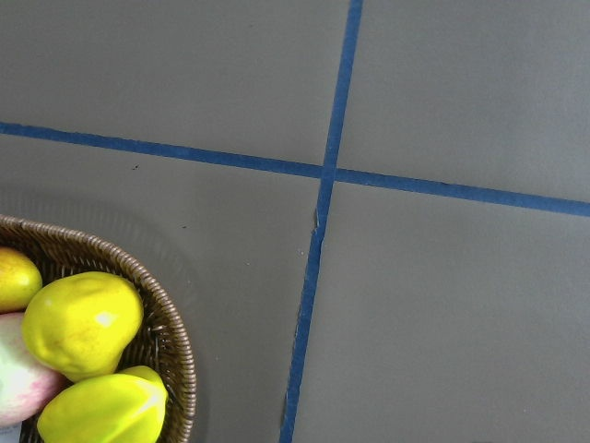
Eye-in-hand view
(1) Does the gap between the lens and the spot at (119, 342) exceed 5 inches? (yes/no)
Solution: yes
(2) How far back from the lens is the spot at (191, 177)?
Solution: 13.7 inches
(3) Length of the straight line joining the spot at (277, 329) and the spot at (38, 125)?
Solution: 10.5 inches
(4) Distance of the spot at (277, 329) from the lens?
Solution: 13.4 inches
